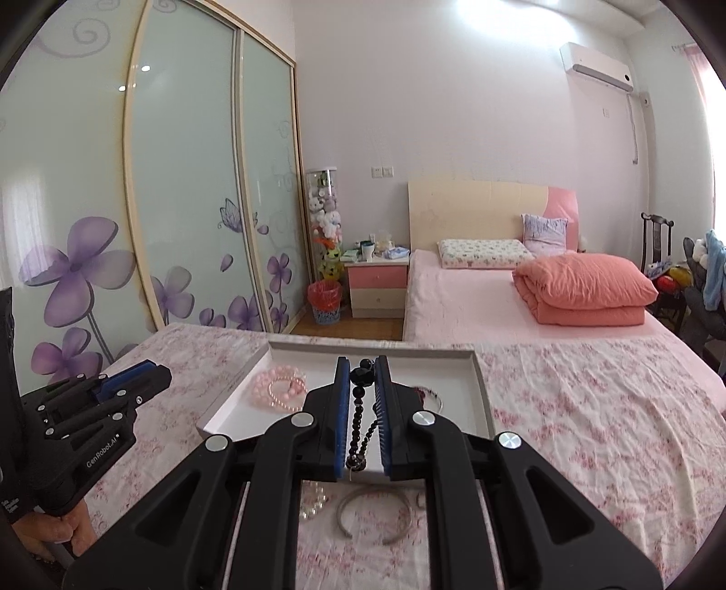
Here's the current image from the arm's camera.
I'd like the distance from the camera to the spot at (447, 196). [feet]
about 6.6 ft
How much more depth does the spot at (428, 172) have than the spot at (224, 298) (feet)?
about 2.2 ft
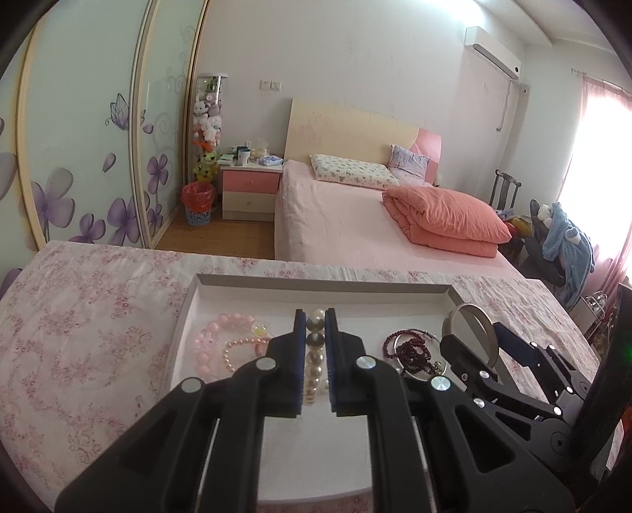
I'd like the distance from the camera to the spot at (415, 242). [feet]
about 3.8 ft
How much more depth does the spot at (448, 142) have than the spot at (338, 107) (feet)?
about 1.1 ft
